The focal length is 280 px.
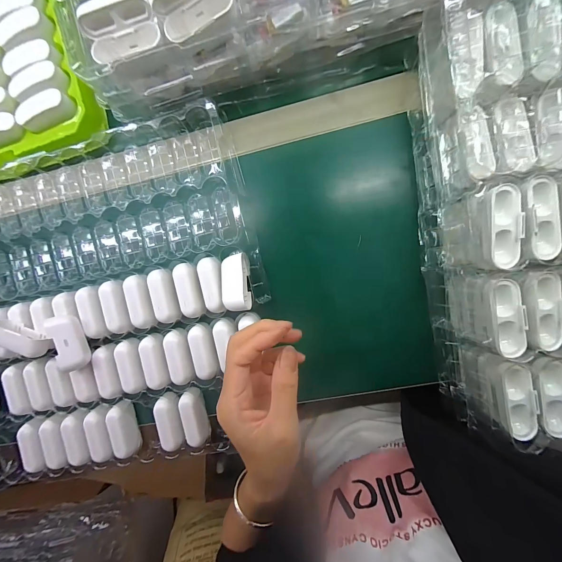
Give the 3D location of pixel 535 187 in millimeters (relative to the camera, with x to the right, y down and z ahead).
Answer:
(210, -77, 233)

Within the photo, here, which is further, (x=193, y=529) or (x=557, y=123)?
(x=193, y=529)

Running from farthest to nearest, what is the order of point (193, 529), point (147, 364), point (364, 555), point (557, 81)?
1. point (193, 529)
2. point (147, 364)
3. point (557, 81)
4. point (364, 555)

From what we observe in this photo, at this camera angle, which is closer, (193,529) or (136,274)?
(136,274)

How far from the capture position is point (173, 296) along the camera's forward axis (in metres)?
0.317

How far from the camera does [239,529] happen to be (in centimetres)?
30.3

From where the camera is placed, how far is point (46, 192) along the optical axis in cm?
34.6

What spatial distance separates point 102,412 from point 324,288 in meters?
0.310

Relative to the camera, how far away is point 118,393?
326 millimetres

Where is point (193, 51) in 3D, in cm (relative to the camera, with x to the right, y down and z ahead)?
(-8.6, -22.5, 27.7)

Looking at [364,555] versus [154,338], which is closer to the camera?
[364,555]

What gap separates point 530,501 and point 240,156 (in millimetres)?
368

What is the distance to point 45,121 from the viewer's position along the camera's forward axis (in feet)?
1.062

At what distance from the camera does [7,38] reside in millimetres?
318

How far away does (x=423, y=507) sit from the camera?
21.5 cm

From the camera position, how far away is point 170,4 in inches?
9.53

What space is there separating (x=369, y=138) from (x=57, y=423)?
50.6 centimetres

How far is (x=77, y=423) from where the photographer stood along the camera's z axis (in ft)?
1.083

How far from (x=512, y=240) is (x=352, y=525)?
10.52 inches

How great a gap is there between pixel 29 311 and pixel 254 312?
0.275 metres

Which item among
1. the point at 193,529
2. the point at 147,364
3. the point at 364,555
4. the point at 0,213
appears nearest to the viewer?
the point at 364,555

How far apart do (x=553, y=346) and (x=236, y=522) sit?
1.197ft

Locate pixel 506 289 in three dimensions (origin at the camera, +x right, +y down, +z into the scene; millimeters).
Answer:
(189, 7, 235)
